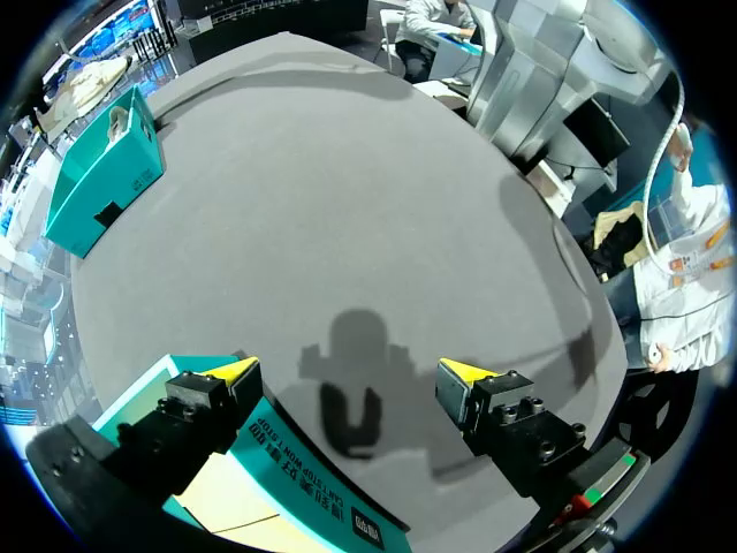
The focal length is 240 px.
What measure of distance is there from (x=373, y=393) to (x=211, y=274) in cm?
27.1

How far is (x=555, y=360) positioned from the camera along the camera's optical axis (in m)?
0.298

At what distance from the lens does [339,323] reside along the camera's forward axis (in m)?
0.297

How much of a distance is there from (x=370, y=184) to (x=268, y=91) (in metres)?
0.386

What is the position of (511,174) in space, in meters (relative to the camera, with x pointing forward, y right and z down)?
(0.403, 0.316, -0.207)

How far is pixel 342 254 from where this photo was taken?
324 mm

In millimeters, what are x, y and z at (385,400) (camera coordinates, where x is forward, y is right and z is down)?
(272, 32, 155)

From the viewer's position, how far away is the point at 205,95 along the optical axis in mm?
432

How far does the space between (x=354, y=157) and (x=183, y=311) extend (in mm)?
361

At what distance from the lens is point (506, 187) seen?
390 mm

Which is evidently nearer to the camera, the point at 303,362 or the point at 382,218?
the point at 303,362

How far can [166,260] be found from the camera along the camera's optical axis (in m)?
0.298

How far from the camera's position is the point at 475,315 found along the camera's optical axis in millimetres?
312

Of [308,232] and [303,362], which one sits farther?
[308,232]

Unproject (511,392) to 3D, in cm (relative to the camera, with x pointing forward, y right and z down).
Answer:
(6.8, 5.5, 4.3)

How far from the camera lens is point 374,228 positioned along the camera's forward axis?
0.339 meters

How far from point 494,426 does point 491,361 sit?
280 mm

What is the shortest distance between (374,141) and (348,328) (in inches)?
12.77

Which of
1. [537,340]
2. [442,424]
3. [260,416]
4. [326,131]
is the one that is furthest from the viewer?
[326,131]

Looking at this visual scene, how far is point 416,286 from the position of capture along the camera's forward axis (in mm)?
318

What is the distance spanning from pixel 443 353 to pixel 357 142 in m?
0.368

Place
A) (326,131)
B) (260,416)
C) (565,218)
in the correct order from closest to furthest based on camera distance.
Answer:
(260,416) < (326,131) < (565,218)

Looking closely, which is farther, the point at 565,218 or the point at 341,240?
the point at 565,218
